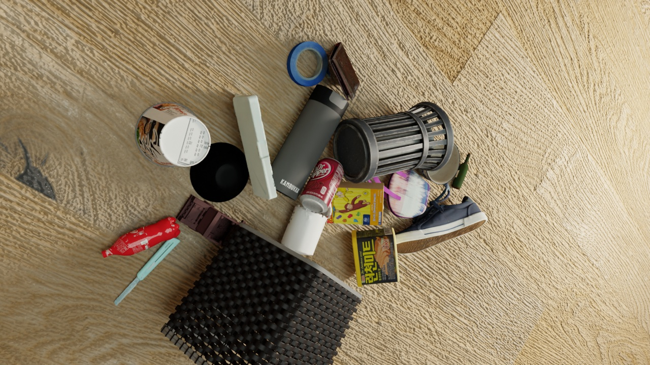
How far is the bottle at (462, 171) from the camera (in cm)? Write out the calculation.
Edges: (470, 153), (455, 188)
Real size across the view ≈ 10.6 cm
Size in the image = √((470 − 455)² + (188 − 153)²) = 38 px
Focal length ≈ 470 px
Depth = focal length × real size ÷ size in the image = 470 × 10.6 ÷ 38 = 131.1 cm
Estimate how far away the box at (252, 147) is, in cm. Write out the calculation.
Edges: (244, 95), (267, 199)
Real size across the view ≈ 20.6 cm
Size in the image = √((267 − 244)² + (199 − 95)²) = 107 px
Depth = focal length × real size ÷ size in the image = 470 × 20.6 ÷ 107 = 90.5 cm
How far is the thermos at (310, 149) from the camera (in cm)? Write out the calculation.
Edges: (335, 91), (279, 192)
Real size across the view ≈ 24.5 cm
Size in the image = √((335 − 279)² + (192 − 91)²) = 115 px
Depth = focal length × real size ÷ size in the image = 470 × 24.5 ÷ 115 = 100.1 cm
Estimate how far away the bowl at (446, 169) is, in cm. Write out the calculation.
Edges: (420, 174), (457, 147)
Real size across the view ≈ 11.9 cm
Size in the image = √((457 − 420)² + (174 − 147)²) = 46 px
Depth = focal length × real size ÷ size in the image = 470 × 11.9 ÷ 46 = 121.6 cm
